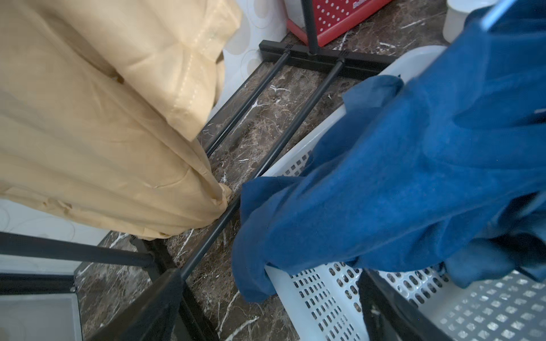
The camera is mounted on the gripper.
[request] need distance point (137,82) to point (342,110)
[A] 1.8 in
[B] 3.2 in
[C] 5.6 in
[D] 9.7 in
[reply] [D]
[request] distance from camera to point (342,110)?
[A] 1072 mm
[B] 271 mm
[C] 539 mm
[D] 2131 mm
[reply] [B]
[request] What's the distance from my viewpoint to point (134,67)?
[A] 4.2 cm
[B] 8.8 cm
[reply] [B]
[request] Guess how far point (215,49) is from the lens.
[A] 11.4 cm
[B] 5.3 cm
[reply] [A]
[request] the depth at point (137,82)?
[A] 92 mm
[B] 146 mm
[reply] [A]
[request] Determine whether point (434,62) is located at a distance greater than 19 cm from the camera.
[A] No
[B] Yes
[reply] [A]
